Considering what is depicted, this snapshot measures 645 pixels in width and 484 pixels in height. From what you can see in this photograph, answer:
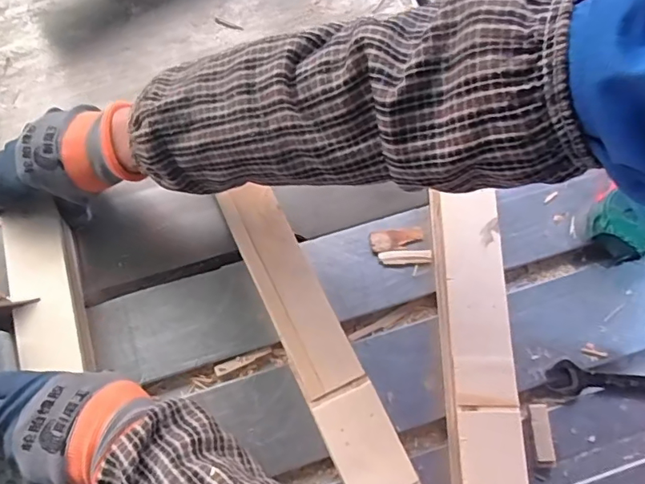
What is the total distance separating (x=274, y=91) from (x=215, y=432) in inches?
8.76

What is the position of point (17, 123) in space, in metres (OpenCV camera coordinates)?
(-0.325, -0.126, 0.516)

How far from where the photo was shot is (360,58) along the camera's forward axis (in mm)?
299

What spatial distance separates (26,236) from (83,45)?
0.24m

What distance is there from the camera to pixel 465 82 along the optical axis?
0.873ft

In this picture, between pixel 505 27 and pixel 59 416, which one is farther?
pixel 59 416

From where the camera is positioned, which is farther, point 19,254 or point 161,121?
point 19,254

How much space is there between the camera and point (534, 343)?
485 millimetres

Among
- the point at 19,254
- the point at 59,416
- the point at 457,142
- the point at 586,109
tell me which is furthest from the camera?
the point at 19,254

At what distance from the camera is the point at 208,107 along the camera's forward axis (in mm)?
339

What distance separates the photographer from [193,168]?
36.6cm

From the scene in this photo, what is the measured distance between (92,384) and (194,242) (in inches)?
6.93

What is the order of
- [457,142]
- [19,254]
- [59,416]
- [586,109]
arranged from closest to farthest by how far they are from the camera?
[586,109]
[457,142]
[59,416]
[19,254]

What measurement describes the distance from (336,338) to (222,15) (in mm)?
388

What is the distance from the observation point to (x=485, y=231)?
471 mm

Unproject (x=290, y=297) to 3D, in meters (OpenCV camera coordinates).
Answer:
(-0.029, 0.050, 0.448)

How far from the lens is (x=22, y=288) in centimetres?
43.3

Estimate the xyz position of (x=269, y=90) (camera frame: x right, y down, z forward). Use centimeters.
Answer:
(-3.4, -9.8, 32.4)

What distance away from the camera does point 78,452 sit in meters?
0.33

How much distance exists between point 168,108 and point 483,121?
0.684 feet

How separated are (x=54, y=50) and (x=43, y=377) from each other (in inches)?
14.86

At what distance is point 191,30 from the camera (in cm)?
56.1
